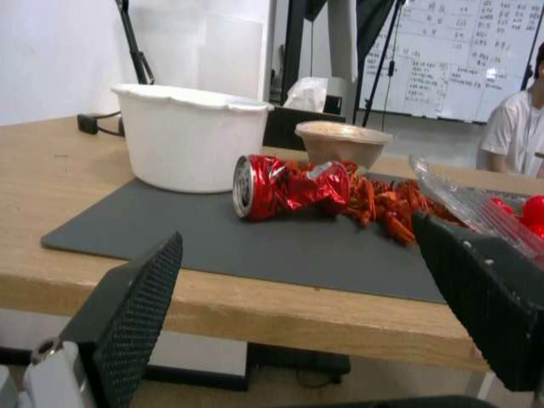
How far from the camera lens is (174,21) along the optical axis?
733 mm

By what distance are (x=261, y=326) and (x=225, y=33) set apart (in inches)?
25.62

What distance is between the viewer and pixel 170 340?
1051 millimetres

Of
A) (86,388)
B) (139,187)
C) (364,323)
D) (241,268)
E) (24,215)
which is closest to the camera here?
(86,388)

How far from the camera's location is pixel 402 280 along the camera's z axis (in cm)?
23.6

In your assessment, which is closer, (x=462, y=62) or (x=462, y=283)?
(x=462, y=283)

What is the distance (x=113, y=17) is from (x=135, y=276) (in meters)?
0.84

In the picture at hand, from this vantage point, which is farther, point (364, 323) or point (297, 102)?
point (297, 102)

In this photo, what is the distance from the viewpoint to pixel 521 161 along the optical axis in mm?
1651

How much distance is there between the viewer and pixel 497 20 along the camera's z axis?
7.415 feet

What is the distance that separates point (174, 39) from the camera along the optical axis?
0.74m

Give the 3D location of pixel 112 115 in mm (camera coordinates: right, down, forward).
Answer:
(-395, -168, 678)

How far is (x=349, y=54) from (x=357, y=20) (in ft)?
0.37

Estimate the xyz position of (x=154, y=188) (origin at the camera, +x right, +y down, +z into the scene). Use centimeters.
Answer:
(-14.9, -1.7, 35.2)

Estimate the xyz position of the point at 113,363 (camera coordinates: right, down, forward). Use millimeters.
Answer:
(-44, 32, 75)

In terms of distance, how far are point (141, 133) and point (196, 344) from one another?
2.856 feet

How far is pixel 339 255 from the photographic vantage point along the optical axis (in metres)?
0.26

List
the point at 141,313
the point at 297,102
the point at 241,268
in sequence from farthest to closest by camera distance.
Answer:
the point at 297,102
the point at 241,268
the point at 141,313

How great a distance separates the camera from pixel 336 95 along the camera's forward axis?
259.4 cm

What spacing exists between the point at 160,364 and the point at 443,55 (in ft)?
8.87

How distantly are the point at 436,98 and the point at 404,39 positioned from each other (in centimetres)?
49.6

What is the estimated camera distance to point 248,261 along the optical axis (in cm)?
23.2
